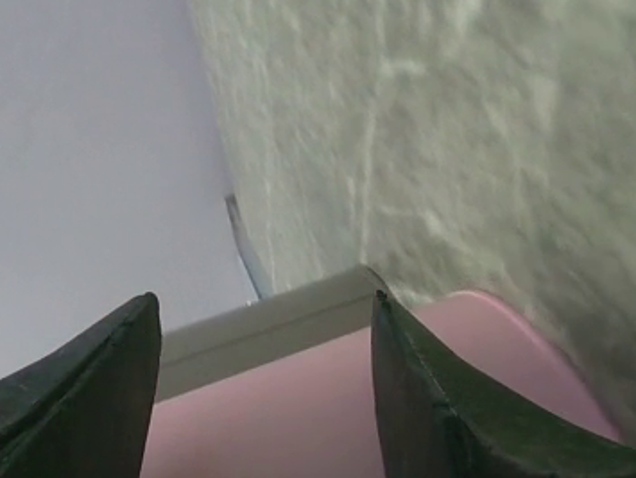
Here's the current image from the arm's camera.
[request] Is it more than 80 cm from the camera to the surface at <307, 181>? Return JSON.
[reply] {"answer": false}
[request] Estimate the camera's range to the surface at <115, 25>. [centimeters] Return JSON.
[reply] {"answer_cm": 58.3}
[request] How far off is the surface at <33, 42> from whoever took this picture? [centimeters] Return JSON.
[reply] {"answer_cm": 56.9}
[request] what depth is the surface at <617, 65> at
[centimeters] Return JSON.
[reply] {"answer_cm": 10.4}
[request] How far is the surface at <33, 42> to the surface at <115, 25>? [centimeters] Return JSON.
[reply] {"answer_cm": 6.9}
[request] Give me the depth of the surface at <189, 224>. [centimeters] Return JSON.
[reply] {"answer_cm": 73.7}
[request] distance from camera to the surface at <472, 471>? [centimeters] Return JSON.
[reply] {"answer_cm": 6.6}
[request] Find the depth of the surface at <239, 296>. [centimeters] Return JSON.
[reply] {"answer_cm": 82.7}
